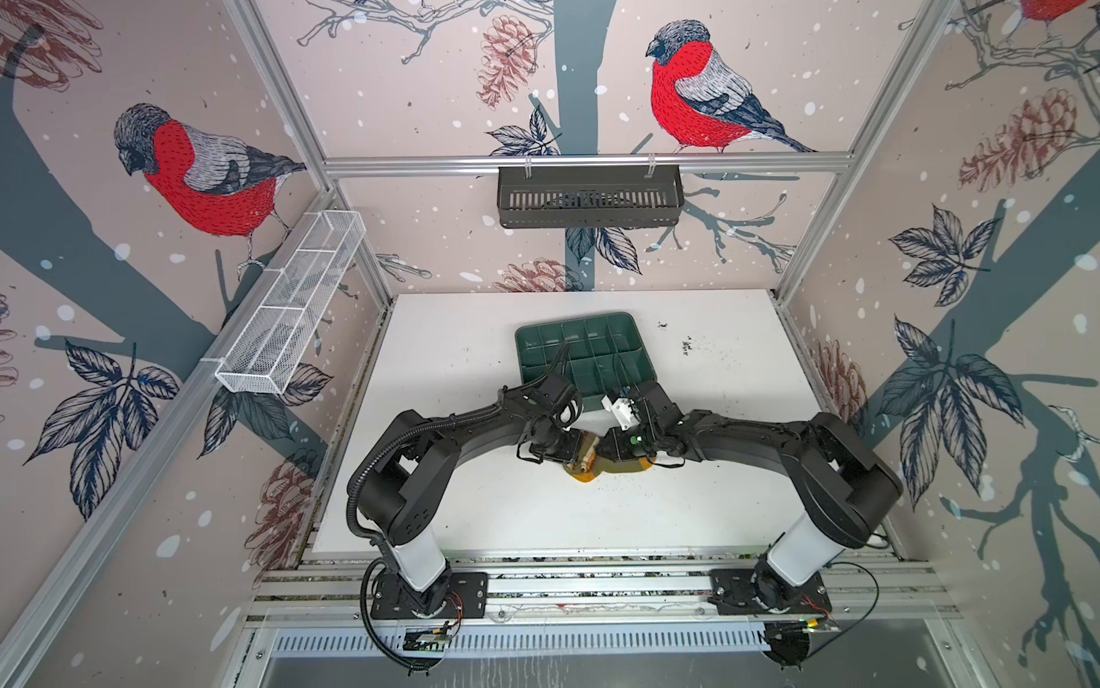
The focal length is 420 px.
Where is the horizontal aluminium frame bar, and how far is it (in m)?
(777, 163), 0.932 m
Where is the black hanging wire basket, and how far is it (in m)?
(527, 197), 0.952 m
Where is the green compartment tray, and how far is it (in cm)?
(604, 352), 110.4 cm
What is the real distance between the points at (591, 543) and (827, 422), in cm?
51.3
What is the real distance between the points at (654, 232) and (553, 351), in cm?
42.0
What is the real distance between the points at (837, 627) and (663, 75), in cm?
105.2
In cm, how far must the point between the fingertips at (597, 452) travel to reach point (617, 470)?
5.6
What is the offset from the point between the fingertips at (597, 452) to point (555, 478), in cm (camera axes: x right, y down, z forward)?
-9.1, 5.4, -0.6
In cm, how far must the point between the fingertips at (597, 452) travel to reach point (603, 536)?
16.2
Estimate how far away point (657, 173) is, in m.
0.925
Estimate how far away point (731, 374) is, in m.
1.064
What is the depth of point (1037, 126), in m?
0.572
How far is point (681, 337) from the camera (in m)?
1.128
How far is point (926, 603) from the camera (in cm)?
74.0
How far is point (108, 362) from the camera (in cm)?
52.3
